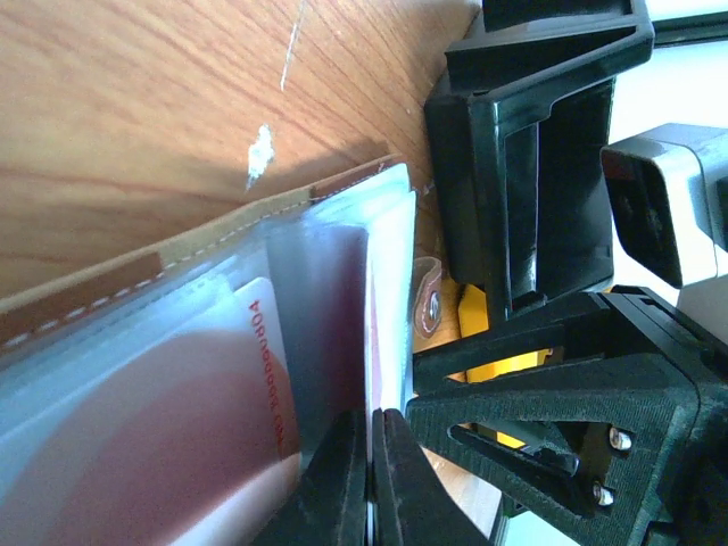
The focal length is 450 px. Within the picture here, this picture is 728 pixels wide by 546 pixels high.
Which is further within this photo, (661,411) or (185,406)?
(661,411)

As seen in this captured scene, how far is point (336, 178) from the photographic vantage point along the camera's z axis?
0.378ft

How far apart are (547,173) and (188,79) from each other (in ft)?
0.904

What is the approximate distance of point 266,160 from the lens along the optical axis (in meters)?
0.089

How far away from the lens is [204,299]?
0.072m

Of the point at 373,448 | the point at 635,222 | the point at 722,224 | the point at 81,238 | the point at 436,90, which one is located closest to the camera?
the point at 81,238

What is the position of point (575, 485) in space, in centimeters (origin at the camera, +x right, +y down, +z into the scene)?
(7.2, 7.0, 14.7)

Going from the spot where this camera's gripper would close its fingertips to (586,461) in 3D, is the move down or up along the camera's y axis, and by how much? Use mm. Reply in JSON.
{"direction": "down", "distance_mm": 25}

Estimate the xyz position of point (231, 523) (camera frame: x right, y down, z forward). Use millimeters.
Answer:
(-23, 45, 80)

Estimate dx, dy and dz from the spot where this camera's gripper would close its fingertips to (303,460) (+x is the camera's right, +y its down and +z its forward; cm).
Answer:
(-1.4, 0.7, 0.4)

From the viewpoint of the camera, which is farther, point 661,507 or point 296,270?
point 661,507

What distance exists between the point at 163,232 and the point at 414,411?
106 millimetres

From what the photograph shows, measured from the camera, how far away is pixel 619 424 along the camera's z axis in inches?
4.90

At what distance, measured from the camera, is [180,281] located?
0.222 feet

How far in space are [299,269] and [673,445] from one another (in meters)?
0.113

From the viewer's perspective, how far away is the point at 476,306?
9.86 inches

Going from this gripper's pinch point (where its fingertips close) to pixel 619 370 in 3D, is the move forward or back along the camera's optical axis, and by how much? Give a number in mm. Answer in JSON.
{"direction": "forward", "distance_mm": 34}

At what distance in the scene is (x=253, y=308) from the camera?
0.082 m

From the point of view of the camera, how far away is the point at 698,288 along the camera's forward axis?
0.482ft

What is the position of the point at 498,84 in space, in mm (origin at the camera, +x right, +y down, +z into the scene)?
(52, -71, 166)

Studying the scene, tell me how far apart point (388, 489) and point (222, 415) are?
3.1 centimetres

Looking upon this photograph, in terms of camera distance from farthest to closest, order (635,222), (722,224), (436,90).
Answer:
(436,90) > (635,222) > (722,224)

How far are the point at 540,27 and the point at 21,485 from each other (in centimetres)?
22.1

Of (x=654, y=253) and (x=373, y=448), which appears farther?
(x=654, y=253)

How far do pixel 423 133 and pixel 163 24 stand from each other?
0.131 m

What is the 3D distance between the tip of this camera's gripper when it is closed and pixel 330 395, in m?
0.012

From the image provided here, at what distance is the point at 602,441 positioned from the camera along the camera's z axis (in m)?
0.134
